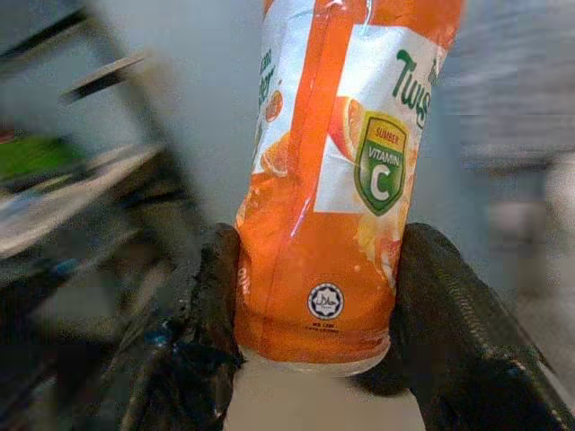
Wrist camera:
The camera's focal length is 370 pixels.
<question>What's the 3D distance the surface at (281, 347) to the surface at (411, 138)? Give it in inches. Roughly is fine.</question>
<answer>Roughly 2 inches</answer>
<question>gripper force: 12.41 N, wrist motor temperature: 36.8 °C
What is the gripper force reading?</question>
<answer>The gripper force reads 12.41 N.</answer>
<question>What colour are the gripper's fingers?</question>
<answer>Black</answer>
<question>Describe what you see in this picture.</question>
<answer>A gripper with two dark fingers is holding up a drink bottle with an orange and white label, in front of a blurry indoor background.</answer>
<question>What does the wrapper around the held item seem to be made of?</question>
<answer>Thin plastic film</answer>
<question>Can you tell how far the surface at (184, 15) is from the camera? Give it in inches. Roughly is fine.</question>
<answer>Roughly 31 inches</answer>
